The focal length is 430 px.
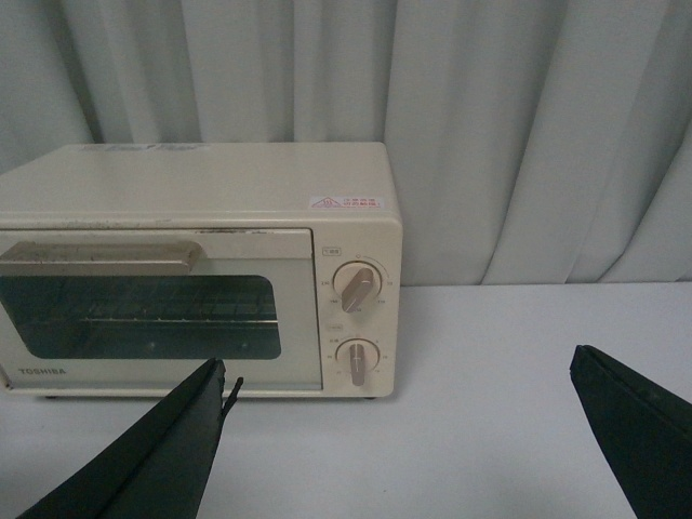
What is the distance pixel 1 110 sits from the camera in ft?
1.470

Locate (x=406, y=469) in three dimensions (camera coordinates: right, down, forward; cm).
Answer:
(5.0, 17.2, 35.9)

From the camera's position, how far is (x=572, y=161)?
1.503ft

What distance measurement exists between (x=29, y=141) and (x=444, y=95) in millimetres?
449

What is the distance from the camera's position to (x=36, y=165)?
16.04 inches

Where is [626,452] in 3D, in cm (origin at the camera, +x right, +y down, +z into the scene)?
(5.5, 3.7, 8.4)

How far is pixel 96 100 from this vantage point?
46.7 centimetres

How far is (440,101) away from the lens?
440 mm

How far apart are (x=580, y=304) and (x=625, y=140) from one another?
20.8 centimetres

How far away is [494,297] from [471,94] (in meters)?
0.262

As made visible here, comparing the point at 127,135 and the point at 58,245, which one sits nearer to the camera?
the point at 58,245

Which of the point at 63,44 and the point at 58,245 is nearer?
the point at 58,245

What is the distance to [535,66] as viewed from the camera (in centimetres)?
43.2

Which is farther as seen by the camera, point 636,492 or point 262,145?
point 262,145

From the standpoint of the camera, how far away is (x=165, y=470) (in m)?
0.073

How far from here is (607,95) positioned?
0.415 m

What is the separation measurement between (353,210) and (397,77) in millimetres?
194

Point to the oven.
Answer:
(195, 216)
